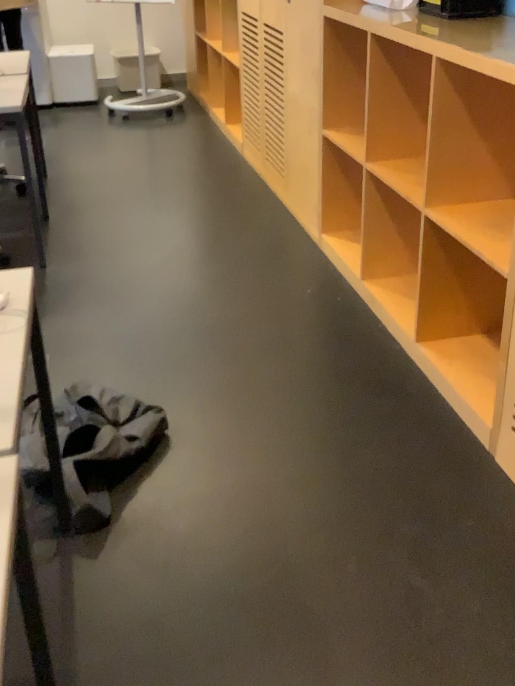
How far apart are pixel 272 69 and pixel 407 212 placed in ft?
5.29

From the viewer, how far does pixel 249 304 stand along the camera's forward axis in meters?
3.27

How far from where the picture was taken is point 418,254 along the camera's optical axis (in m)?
2.73

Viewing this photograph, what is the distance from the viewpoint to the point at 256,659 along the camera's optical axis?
1801 millimetres

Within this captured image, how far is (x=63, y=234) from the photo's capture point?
398cm

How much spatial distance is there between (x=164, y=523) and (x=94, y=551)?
19cm

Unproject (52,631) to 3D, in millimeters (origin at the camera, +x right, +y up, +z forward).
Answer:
(-447, -628, 1854)

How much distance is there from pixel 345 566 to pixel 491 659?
39cm

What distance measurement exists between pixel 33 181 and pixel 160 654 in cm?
226

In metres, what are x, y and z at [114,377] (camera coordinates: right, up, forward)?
(-0.48, -0.12, 2.79)

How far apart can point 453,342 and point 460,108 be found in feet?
2.53

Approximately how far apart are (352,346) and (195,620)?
4.32 feet

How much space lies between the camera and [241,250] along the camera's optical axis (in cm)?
376

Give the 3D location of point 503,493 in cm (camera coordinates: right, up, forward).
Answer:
(66, -40, 225)

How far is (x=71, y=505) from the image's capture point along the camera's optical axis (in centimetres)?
216

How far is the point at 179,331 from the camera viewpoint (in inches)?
121

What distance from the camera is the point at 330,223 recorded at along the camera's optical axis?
3.70 meters

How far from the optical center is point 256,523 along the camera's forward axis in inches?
85.3
